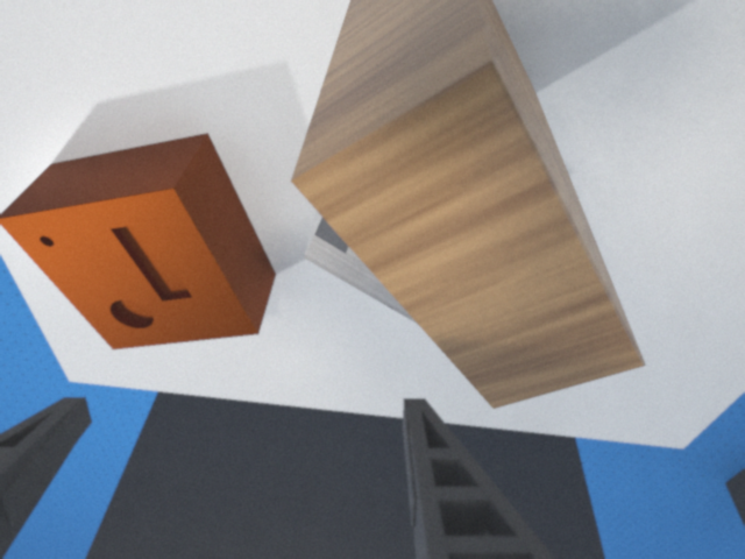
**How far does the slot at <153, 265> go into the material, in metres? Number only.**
0.007

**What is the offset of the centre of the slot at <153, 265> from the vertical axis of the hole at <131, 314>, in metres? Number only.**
0.060

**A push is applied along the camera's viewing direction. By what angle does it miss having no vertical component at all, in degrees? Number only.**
46

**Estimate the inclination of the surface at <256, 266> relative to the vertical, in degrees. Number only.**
0

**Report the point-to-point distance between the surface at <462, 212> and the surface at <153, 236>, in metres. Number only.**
0.255

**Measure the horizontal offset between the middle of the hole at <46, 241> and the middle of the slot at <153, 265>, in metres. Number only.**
0.068

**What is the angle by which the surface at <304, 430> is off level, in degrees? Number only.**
90

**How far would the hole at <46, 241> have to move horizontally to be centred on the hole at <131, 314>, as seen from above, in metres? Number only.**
0.076

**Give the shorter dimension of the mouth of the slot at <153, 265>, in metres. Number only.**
0.024

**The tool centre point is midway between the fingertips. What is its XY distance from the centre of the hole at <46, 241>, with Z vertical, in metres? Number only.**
0.226

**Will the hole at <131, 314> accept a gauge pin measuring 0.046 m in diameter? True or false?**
False

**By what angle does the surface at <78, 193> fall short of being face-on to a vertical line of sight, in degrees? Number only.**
90

